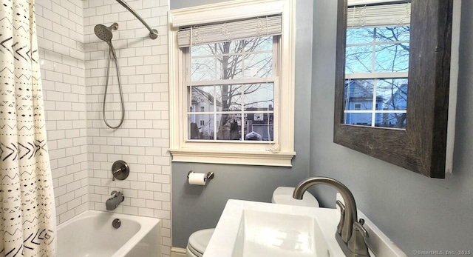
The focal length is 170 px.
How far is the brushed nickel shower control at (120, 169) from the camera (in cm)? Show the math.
Edges: (120, 159), (120, 180)
True span ≈ 20.0 cm
Span in the image = 180 - 159 = 21 px
Depth = focal length · true span / span in the image = 170 · 20.0 / 21 = 161.9 cm
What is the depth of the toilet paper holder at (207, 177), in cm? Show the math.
Edges: (187, 174), (214, 175)
True span ≈ 23.7 cm
Span in the image = √((214 - 187)² + (175 - 174)²) = 27 px
Depth = focal length · true span / span in the image = 170 · 23.7 / 27 = 149.2 cm
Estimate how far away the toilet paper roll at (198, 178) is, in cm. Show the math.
Edges: (188, 179), (206, 179)
True span ≈ 15.2 cm
Span in the image = 206 - 188 = 18 px
Depth = focal length · true span / span in the image = 170 · 15.2 / 18 = 143.6 cm
